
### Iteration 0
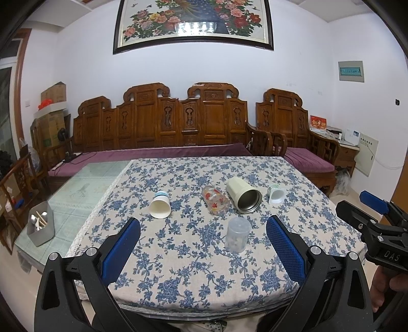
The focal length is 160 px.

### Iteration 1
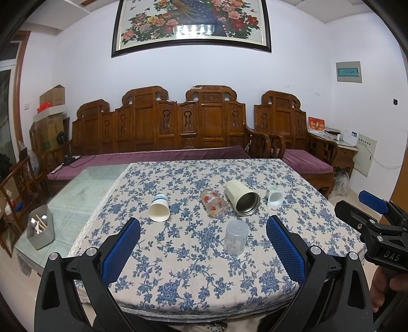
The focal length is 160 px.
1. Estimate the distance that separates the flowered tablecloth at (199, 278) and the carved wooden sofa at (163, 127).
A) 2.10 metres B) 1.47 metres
B
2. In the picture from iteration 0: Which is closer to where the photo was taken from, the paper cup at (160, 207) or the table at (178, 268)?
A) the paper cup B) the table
B
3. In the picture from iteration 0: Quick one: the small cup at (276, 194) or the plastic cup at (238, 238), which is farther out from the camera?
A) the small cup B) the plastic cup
A
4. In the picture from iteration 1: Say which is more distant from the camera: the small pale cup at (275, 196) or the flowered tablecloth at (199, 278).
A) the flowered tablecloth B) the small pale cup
B
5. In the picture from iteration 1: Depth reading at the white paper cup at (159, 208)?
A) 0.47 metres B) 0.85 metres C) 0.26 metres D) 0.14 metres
A
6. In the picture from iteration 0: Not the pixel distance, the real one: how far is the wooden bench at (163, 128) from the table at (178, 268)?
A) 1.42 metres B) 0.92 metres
A
